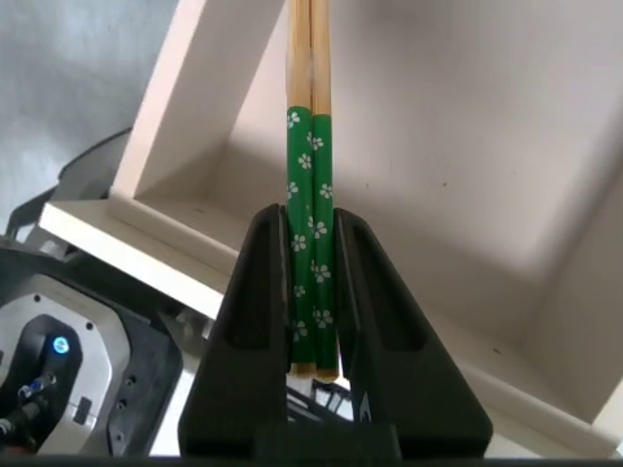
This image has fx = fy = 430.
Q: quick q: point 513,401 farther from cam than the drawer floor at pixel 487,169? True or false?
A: false
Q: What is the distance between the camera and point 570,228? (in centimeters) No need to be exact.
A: Maybe 37 cm.
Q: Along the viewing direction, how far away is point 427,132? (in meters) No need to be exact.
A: About 0.39 m.
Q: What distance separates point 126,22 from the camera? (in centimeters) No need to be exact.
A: About 77 cm from the camera.
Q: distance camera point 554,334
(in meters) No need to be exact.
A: Roughly 0.34 m from the viewpoint.
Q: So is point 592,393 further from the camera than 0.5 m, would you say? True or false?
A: false
